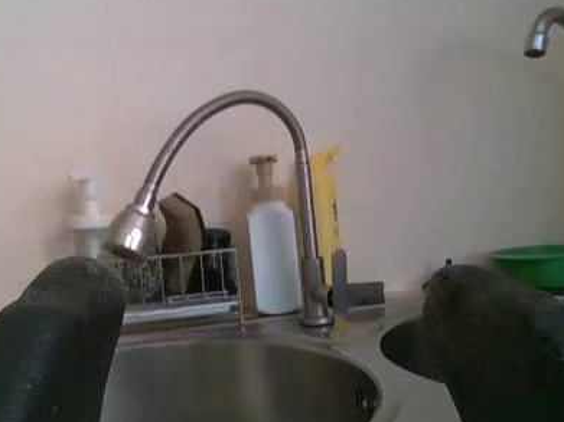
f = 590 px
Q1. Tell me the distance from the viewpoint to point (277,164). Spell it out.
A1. seventy-three centimetres

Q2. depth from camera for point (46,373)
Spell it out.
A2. six centimetres

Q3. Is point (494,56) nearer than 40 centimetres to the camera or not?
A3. nope

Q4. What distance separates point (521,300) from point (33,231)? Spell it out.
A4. sixty-seven centimetres

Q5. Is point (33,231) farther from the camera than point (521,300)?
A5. yep

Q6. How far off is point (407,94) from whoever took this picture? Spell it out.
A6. eighty centimetres

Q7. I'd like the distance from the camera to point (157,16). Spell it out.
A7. seventy-one centimetres

